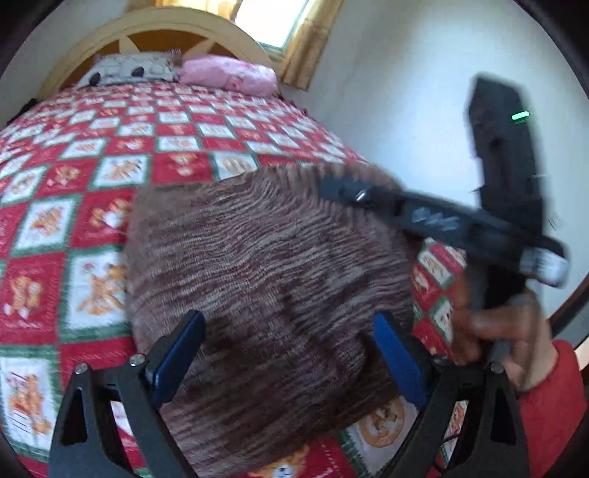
By my estimate, the spot at pixel [318, 200] is 174 mm from the camera.
The spot at pixel [223, 77] is at a depth of 898 mm.
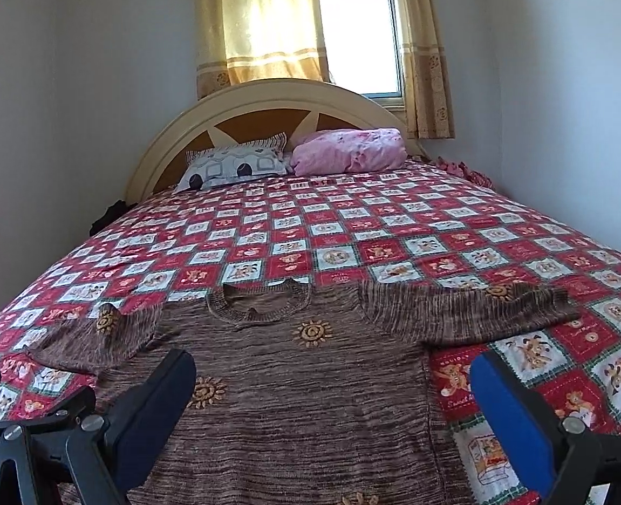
By my estimate, the spot at pixel [434, 162] is 1866 mm from the camera.
The spot at pixel [96, 240] is at a depth of 1069 mm.
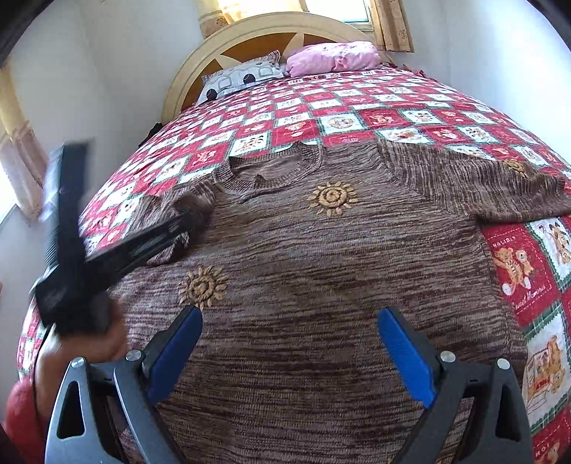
By my estimate, the spot at pixel [180, 121] is 1017 mm from the camera.
The spot at pixel [195, 155] is at a depth of 461 mm.
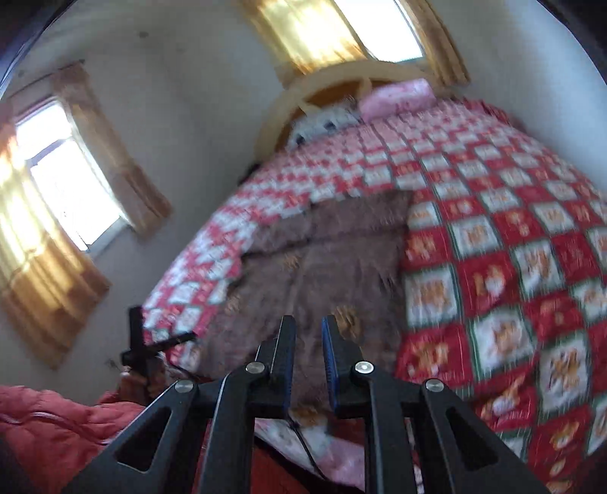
By my estimate, the spot at pixel [226, 276] is 636 mm from the camera.
The spot at pixel [288, 75] is at a depth of 1536 mm.
